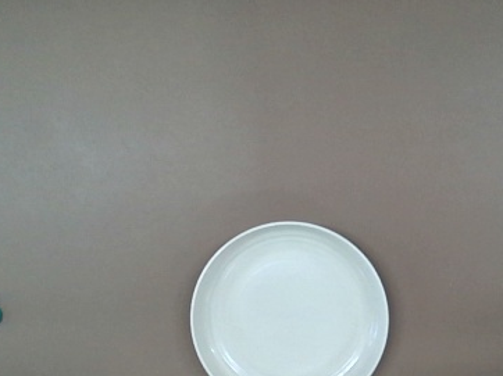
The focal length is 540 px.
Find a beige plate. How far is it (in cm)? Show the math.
Location: (289, 318)
Edge pixels: (189, 319), (389, 319)
Span in the image = 389 − 189 = 200 px
Actual span ≈ 20.2 cm
Depth = focal length × actual span ÷ span in the image = 540 × 20.2 ÷ 200 = 54.5 cm
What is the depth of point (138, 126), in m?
0.544
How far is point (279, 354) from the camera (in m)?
0.561
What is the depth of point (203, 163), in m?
0.546
